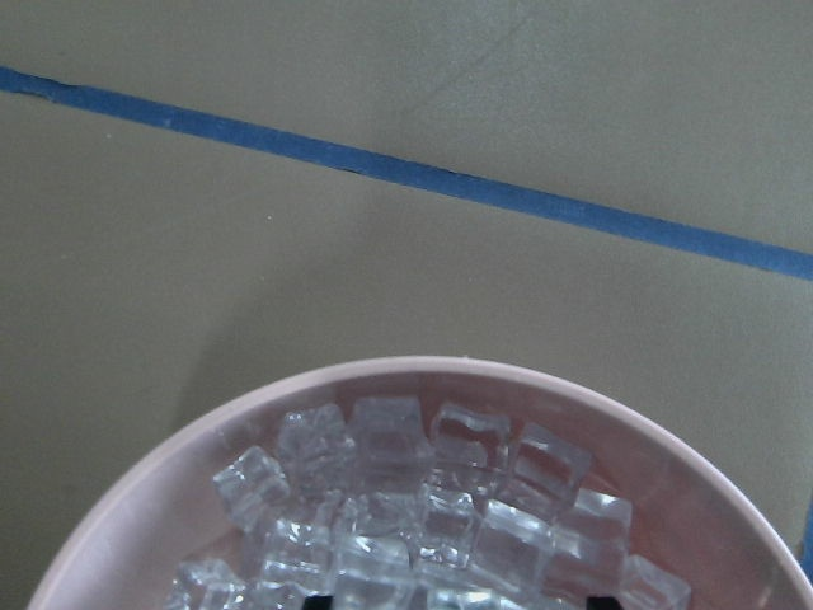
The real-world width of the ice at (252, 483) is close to 23 mm.
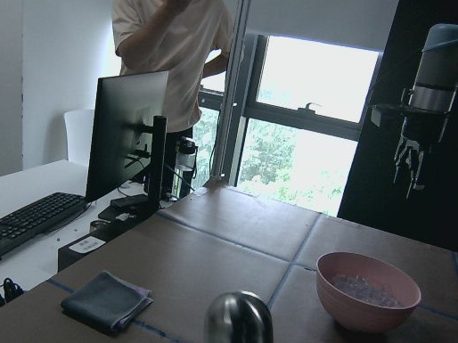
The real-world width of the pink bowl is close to 194 mm.
